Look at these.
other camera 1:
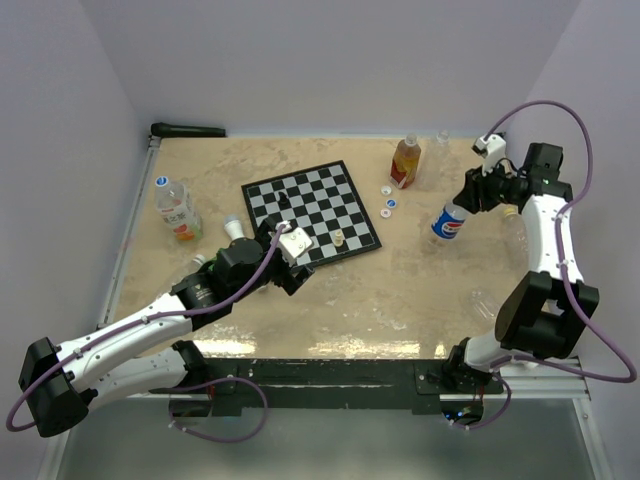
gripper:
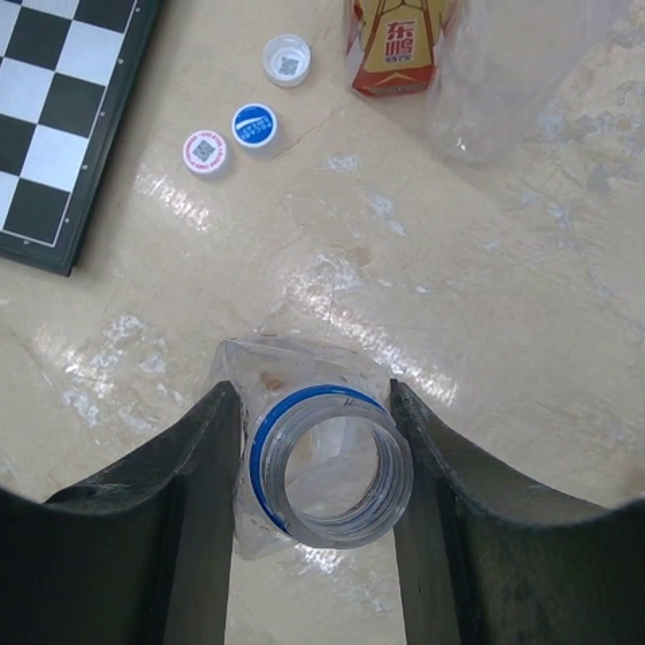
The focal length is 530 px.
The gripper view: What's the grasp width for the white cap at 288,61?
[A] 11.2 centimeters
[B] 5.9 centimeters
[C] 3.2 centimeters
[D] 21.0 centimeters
C

